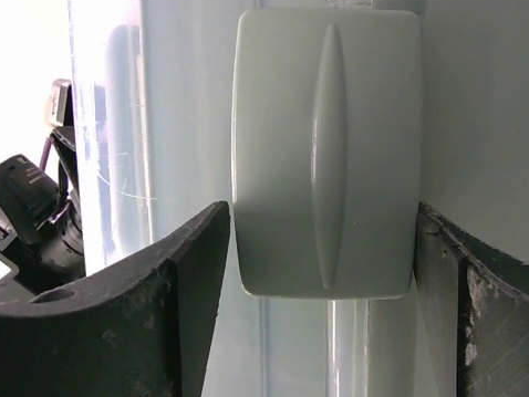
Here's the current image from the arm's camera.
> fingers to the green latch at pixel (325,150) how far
0.030 m
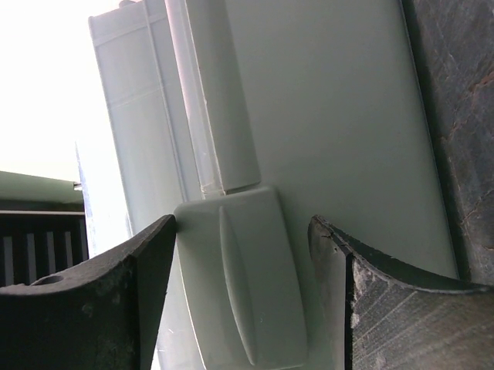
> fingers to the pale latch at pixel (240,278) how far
0.027 m
